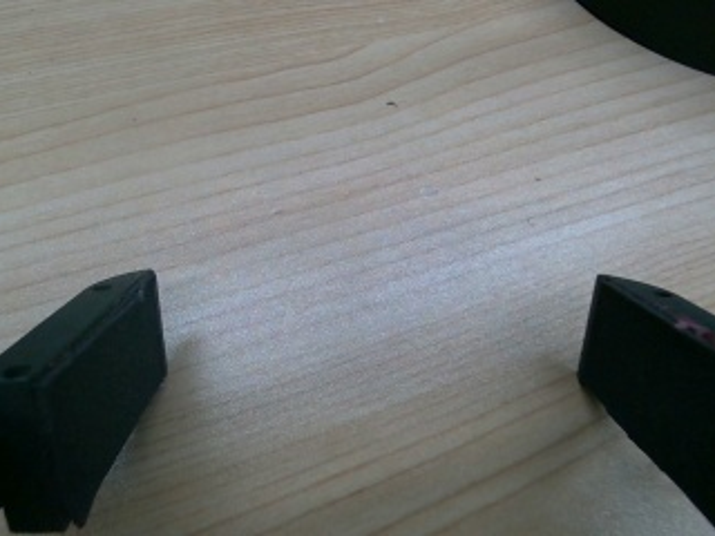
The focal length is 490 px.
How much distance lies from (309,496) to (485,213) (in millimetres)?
77

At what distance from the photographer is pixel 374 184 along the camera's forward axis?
125mm

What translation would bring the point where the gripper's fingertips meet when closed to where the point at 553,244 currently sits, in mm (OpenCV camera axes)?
(45, -13, 7)

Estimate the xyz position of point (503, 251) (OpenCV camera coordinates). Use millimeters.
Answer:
(35, -4, 119)

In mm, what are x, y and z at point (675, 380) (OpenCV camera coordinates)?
(46, 16, 72)

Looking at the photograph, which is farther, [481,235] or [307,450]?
[481,235]

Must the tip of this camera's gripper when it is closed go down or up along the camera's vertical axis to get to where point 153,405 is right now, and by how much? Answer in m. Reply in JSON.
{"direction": "down", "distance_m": 0.021}

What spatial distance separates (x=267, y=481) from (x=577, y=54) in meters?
0.149

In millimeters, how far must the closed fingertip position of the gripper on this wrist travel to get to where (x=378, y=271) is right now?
7

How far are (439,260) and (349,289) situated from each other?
23 millimetres

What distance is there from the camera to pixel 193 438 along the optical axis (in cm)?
9.4

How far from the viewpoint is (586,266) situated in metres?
0.119

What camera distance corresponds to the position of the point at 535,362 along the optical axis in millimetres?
107

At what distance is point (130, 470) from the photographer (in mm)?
91

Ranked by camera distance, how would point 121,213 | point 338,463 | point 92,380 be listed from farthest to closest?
point 121,213, point 338,463, point 92,380

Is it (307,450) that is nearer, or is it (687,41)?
(307,450)

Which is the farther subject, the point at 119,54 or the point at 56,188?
the point at 119,54

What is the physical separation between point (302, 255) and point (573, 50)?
10.9cm

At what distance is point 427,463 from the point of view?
0.096m

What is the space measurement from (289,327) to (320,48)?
89 millimetres

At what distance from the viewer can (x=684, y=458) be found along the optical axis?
0.237 feet

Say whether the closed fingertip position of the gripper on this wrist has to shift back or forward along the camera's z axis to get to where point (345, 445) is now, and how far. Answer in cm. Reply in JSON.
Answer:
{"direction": "back", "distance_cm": 1.8}

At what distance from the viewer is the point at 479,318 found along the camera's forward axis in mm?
111

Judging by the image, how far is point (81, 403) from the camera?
0.204 ft

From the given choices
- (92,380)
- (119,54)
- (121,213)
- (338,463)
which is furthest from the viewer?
(119,54)

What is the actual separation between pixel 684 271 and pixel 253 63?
127mm

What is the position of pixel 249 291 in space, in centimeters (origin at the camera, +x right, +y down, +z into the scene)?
(-2.5, 0.5, 10.9)
